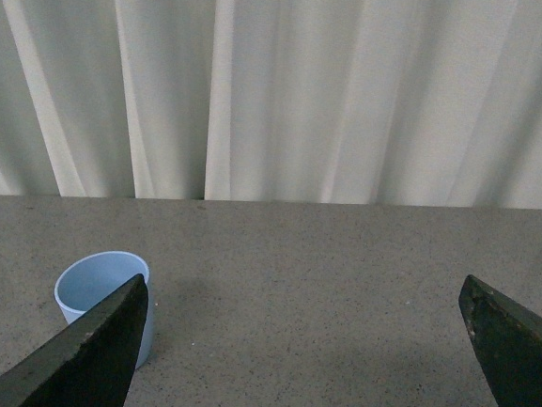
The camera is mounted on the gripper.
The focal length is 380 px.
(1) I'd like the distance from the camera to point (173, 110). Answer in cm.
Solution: About 56.8 cm.
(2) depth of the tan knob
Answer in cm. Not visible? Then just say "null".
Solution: null
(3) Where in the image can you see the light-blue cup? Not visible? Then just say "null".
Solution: (88, 283)
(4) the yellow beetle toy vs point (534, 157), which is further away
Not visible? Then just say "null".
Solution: null
